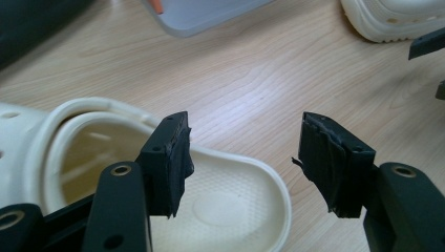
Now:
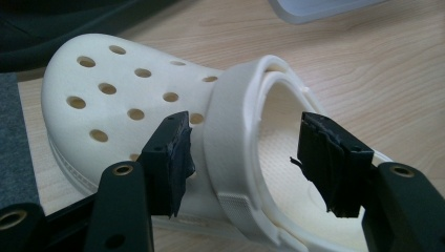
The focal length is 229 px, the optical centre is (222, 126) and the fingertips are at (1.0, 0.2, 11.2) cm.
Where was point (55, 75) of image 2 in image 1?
out of view
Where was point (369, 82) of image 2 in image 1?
[265, 81]
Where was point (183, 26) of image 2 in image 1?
[61, 61]
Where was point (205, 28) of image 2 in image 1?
[86, 59]
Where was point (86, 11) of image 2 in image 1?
out of view
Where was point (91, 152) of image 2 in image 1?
out of view
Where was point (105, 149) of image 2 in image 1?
out of view
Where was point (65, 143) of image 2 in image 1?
out of view
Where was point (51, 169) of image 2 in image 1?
out of view
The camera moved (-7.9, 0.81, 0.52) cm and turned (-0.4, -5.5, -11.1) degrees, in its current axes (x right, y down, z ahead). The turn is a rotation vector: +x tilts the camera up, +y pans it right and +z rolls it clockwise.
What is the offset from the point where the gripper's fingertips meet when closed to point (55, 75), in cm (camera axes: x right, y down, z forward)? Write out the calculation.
Same point in image 1: out of view, so can't triangulate
Estimated depth ≈ 13.4 cm
Right of the camera = (x - centre x) · depth / focal length = (55 - 222) · 13.4 / 229 = -9.8 cm
Down from the camera = (y - centre y) · depth / focal length = (75 - 126) · 13.4 / 229 = -3.0 cm
From the fingertips = (right, down, depth) - fingertips = (-9.8, -3.0, 13.4) - (1.0, 0.2, 11.2) = (-10.8, -3.2, 2.2) cm
Between the fingers? no
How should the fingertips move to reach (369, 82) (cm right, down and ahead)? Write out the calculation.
Same point in image 1: (265, 81)
Lens distortion: small
With the camera's turn undone = (265, 81) rotated by (0.4, 5.5, 11.1) degrees = (297, 90)
Shift in x = 297 - 369 = -72 px
Pixels from centre = 297 - 222 = 75 px
Depth = (focal length · move right - pixels from centre · move ahead) / shift = (229 · (-7.9) - 75 · 0.52) / (-72) = (-1809.1 - 39) / (-72) = -1848.1 / (-72) = 25.7 cm
Right of the camera ≈ 16.7 cm
Down from the camera ≈ -5.0 cm
From the fingertips = (right, down, depth) - fingertips = (16.7, -5.0, 25.7) - (1.0, 0.2, 11.2) = (15.7, -5.2, 14.5) cm
Between the fingers? no
